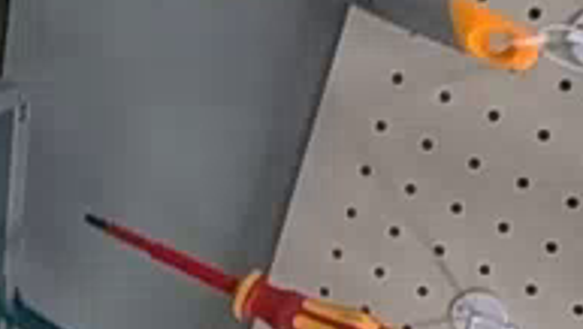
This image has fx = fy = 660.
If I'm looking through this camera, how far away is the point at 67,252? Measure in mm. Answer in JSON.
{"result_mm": 538}
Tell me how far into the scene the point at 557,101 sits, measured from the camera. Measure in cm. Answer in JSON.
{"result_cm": 33.7}
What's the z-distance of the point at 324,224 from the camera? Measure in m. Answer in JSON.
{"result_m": 0.408}
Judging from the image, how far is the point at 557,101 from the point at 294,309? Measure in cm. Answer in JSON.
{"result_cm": 17.6}
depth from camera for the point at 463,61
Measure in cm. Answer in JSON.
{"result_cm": 35.2}
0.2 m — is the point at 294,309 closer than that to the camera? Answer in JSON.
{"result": false}
